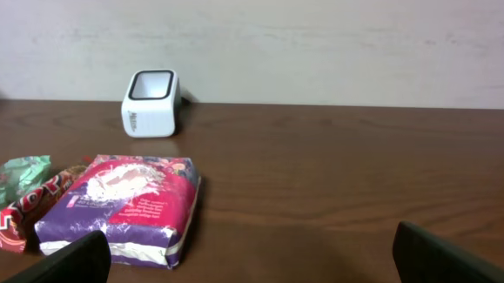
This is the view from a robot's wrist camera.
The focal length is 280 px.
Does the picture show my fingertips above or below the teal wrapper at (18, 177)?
below
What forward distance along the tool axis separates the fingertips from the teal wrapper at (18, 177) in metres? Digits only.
0.230
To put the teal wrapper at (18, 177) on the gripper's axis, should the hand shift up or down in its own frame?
down
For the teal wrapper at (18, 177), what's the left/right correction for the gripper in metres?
left 0.285
